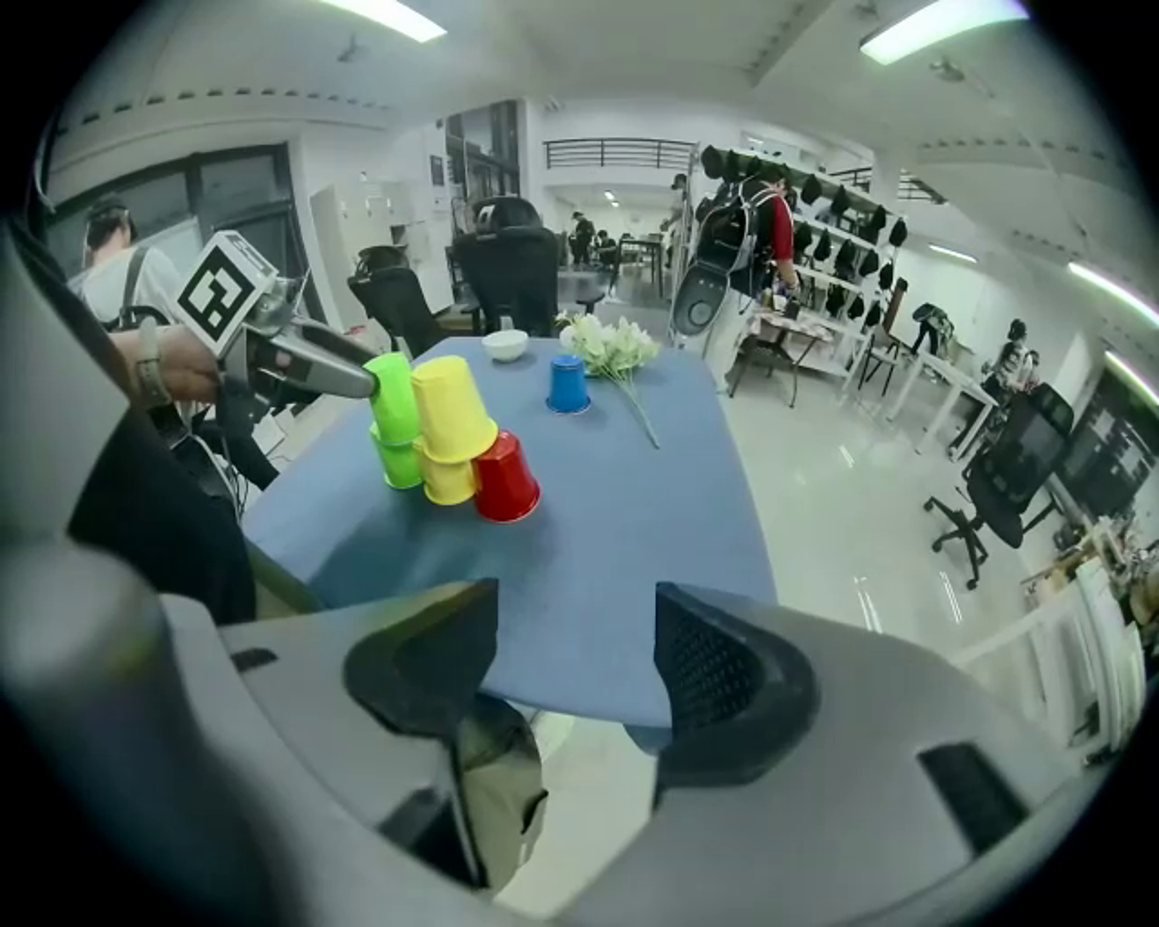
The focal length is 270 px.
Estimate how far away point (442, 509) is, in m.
0.293
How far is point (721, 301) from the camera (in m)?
1.426
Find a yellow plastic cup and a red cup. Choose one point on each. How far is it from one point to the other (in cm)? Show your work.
Yellow plastic cup: pixel (460, 430), depth ≈ 22.8 cm
Red cup: pixel (509, 491), depth ≈ 26.9 cm
Gap across the image ≈ 6.8 cm
Depth gap = 26.9 − 22.8 = 4.1 cm
Straight-line distance = √(gap across the image² + depth gap²) = √(6.8² + 4.1²) = 7.9 cm
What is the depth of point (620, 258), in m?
3.578
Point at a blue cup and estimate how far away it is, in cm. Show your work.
Location: (569, 388)
Edge pixels: (568, 355), (568, 413)
Size in the image = 413 − 355 = 58 px
Actual size ≈ 8.9 cm
Depth = focal length × actual size ÷ size in the image = 270 × 8.9 ÷ 58 = 41.4 cm
